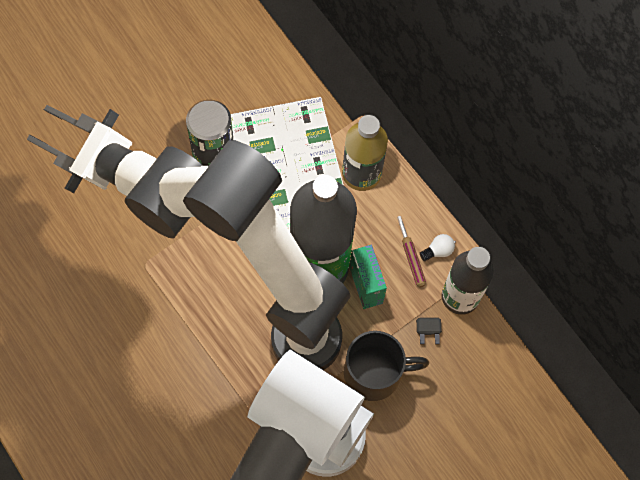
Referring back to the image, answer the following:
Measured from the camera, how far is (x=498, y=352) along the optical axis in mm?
1676

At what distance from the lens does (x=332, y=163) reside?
175.7 centimetres

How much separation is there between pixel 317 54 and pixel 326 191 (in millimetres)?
1307

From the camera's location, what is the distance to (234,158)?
1269 mm

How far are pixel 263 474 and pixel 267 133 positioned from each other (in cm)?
74.4

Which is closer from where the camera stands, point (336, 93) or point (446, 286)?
point (446, 286)

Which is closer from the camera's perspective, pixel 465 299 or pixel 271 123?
pixel 465 299

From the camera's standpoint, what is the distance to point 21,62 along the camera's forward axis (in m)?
1.822

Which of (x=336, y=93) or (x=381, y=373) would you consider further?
(x=336, y=93)

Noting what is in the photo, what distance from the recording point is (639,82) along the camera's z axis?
1687 millimetres

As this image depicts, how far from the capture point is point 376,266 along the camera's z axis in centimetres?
163.4

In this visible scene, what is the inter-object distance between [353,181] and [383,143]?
10.8 centimetres

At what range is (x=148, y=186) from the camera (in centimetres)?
138.7

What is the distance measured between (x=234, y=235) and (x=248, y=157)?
8.9cm

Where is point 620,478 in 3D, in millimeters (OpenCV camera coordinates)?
(426, 338, 1616)

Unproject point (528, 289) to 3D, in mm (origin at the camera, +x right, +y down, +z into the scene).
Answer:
(454, 108, 2483)

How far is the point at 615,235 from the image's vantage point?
6.664 ft

